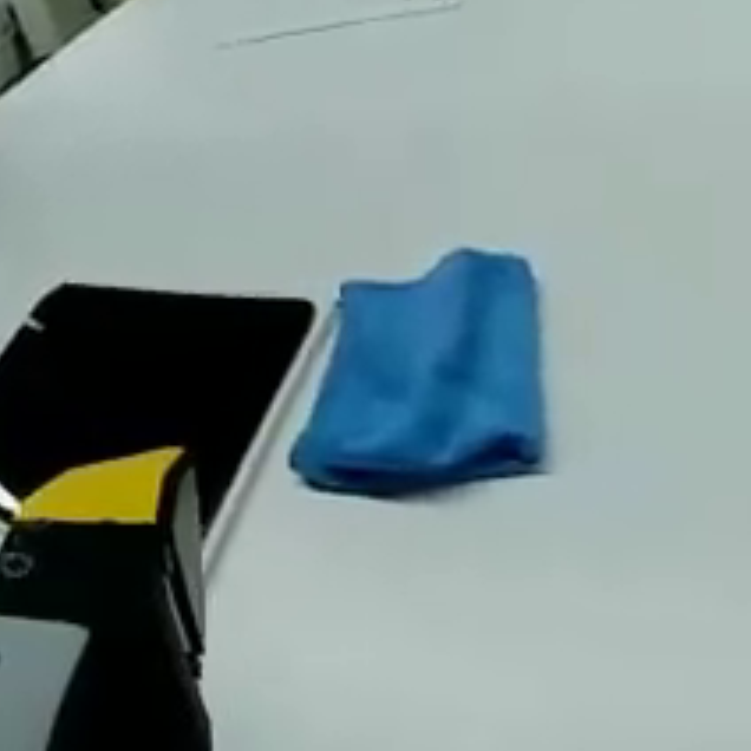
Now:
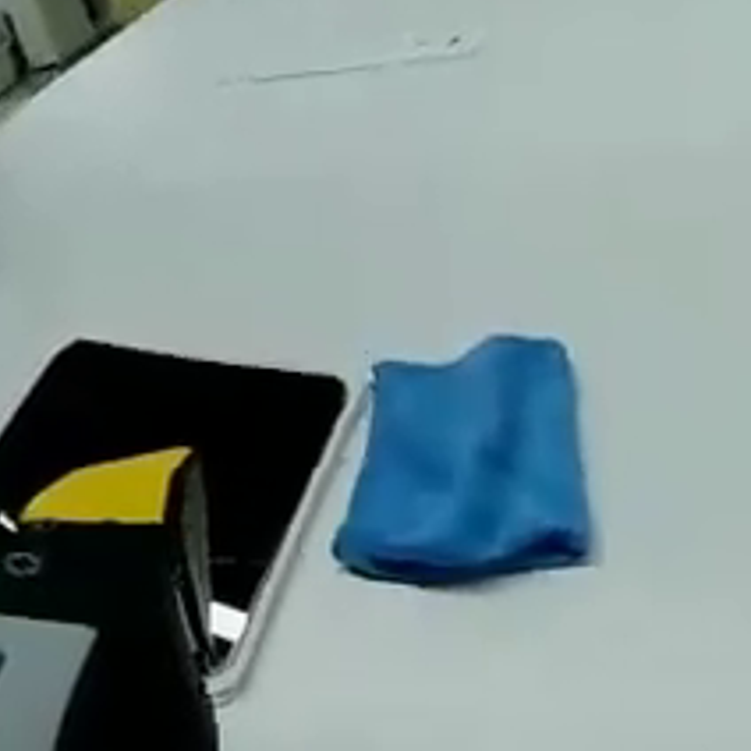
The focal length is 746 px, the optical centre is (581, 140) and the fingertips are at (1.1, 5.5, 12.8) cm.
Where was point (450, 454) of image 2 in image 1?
[409, 365]
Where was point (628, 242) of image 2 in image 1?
[600, 171]
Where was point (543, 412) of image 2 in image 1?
[503, 324]
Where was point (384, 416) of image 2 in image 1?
[349, 333]
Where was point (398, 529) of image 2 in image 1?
[353, 436]
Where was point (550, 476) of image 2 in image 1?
[507, 383]
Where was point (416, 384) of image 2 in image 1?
[381, 301]
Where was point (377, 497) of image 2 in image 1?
[335, 407]
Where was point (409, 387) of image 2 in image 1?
[374, 305]
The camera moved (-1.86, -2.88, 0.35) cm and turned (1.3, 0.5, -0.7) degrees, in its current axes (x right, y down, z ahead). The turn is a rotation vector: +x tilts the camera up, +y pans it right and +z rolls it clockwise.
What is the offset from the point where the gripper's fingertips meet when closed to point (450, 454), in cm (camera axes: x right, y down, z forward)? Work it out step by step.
Same point in image 1: (409, 365)
Lens distortion: too large to triangulate
Depth by eye ≈ 26.5 cm
Right of the camera ≈ -5.0 cm
Down from the camera ≈ 12.1 cm
From the fingertips = (right, down, depth) − fingertips = (-5.0, 12.1, 26.5) − (1.1, 5.5, 12.8) = (-6.1, 6.6, 13.7) cm
Would the fingertips close on that exact spot? no
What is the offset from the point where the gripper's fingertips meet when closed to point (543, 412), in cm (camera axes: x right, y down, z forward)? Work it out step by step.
Same point in image 1: (503, 324)
Lens distortion: too large to triangulate
Depth by eye ≈ 28.4 cm
Right of the camera ≈ -1.5 cm
Down from the camera ≈ 10.9 cm
From the fingertips = (right, down, depth) − fingertips = (-1.5, 10.9, 28.4) − (1.1, 5.5, 12.8) = (-2.6, 5.4, 15.6) cm
Would the fingertips close on that exact spot? no
